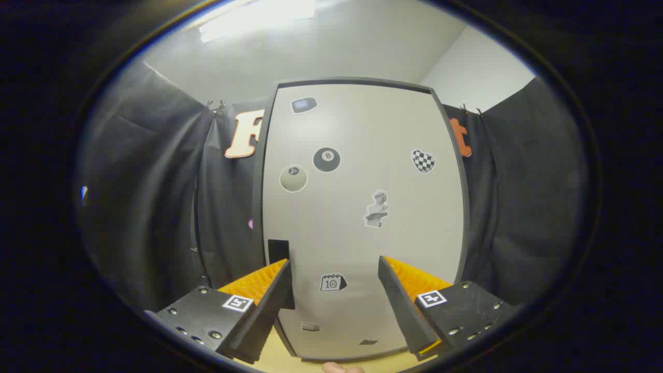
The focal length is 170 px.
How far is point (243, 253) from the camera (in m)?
0.571
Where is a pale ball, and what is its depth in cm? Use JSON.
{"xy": [293, 178], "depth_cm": 24.6}
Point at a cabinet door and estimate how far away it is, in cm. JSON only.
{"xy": [362, 207], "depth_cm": 24.1}
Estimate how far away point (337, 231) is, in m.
0.236
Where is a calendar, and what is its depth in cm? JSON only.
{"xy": [333, 282], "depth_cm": 22.5}
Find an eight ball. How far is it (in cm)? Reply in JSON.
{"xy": [327, 159], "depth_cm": 25.0}
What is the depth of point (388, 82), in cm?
28.2
